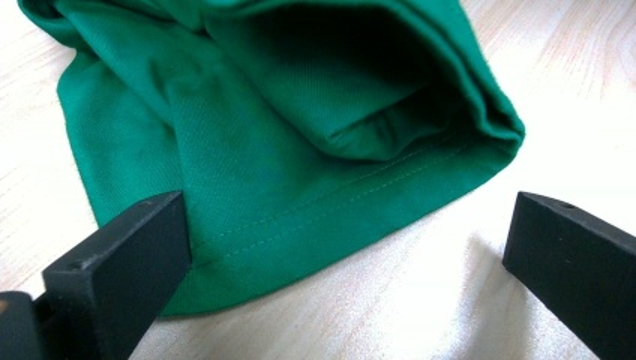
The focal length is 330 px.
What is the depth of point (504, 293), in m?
0.092
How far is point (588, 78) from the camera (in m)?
0.130
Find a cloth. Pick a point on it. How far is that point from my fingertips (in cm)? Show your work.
Where the fingertips would meet: at (345, 201), depth: about 11.4 cm
Cloth: at (300, 150), depth: about 9.7 cm
Forward = object depth - fingertip depth = 9.7 - 11.4 = -1.7 cm
Right of the fingertips: about -1.5 cm
Down from the fingertips: about -1.6 cm
Distance = sqrt(forward^2 + right^2 + down^2) = sqrt((-1.7)^2 + (-1.5)^2 + (-1.6)^2) = 2.8 cm
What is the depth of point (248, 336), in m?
0.087
